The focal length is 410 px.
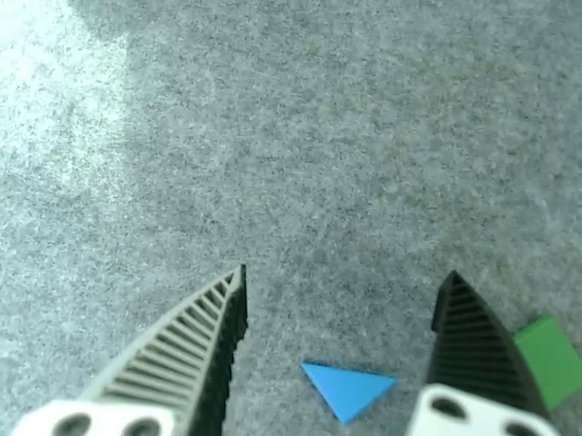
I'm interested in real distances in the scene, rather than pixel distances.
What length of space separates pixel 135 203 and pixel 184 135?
38 mm

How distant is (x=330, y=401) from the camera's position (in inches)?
7.08

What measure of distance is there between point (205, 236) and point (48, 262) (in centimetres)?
7.0

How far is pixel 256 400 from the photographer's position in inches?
7.35

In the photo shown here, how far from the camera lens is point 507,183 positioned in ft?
0.652

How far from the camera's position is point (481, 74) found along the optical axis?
0.653ft

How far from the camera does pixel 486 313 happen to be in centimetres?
10.3

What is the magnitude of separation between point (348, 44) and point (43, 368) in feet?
0.668

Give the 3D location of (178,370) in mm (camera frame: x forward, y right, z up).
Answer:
(87, -22, -32)

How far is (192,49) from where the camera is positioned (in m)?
0.195

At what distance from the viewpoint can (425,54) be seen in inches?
7.83

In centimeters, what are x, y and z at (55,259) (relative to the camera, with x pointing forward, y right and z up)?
(18.6, -10.2, -1.9)

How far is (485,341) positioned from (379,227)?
106mm

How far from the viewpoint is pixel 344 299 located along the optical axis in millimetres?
193

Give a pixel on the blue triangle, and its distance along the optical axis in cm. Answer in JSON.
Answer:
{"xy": [347, 390], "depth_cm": 18.1}
